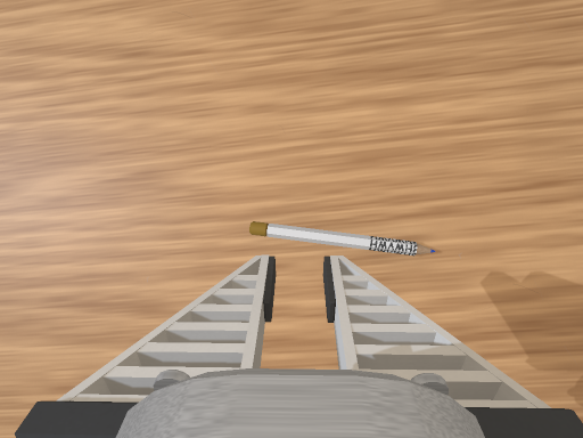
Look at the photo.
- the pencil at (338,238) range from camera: 17.8 cm
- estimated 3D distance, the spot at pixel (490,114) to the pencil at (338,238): 11.0 cm
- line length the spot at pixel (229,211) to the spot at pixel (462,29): 17.1 cm
